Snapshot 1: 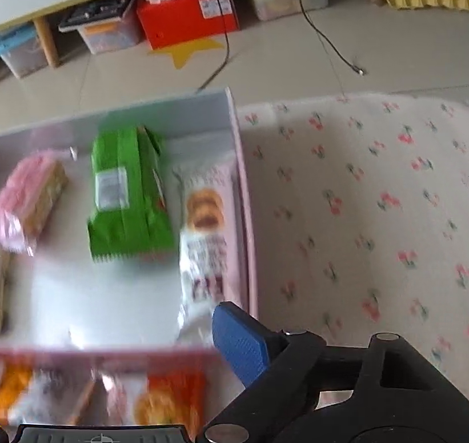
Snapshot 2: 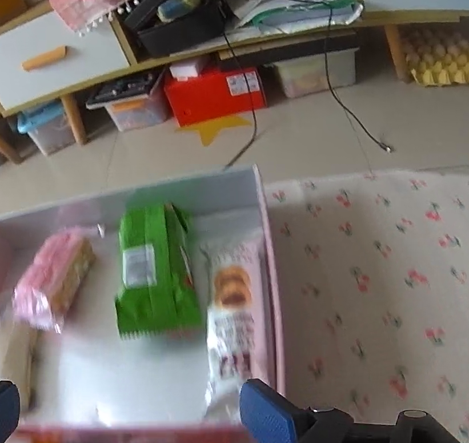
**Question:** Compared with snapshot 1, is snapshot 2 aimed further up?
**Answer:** yes

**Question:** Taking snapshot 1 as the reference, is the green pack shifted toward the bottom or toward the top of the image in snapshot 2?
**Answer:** toward the bottom

